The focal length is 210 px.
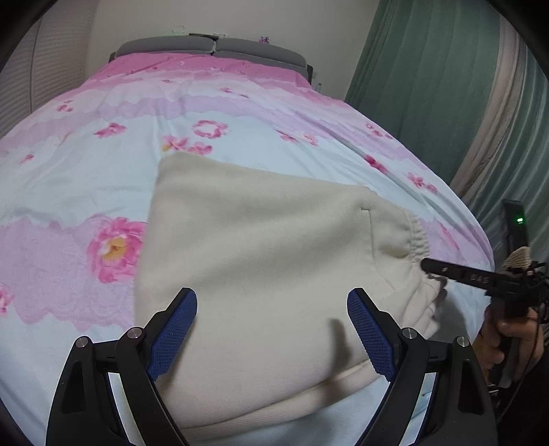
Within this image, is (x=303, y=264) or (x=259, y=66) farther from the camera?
(x=259, y=66)

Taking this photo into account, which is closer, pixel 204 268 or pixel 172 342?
pixel 172 342

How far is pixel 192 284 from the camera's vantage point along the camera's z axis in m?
0.13

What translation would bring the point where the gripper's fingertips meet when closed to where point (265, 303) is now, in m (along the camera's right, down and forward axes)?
(-0.006, 0.015, 0.013)

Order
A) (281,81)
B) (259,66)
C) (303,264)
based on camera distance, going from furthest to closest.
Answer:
(259,66), (281,81), (303,264)

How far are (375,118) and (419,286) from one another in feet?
6.56

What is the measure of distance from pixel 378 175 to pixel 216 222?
0.38m

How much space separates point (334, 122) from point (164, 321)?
0.64 meters

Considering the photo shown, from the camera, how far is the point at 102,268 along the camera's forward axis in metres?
0.14

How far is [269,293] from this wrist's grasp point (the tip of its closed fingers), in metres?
0.02

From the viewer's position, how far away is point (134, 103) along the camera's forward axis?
1.147ft

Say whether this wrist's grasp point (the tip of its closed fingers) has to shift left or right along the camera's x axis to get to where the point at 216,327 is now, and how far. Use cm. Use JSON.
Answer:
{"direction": "left", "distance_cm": 3.6}

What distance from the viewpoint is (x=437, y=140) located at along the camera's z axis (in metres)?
1.11

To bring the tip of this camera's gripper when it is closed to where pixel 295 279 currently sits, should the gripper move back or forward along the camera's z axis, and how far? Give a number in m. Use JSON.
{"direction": "forward", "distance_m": 0.031}

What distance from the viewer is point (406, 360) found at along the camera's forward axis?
0.05m

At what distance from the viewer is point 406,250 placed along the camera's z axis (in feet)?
0.70

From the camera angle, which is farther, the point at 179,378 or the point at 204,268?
the point at 204,268

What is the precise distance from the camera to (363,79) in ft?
5.35

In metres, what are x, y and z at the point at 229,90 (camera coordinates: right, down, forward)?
(-0.130, -0.419, 0.511)

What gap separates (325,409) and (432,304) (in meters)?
0.17

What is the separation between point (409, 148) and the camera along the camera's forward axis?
1.37 metres

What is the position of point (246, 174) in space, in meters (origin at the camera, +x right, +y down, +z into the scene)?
(-0.027, -0.058, 0.203)

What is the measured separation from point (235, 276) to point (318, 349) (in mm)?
78

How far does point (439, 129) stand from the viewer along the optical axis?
107.5 cm

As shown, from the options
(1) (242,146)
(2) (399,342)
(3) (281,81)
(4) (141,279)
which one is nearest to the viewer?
(2) (399,342)

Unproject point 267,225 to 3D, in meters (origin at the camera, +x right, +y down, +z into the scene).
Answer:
(-0.005, -0.005, 0.174)
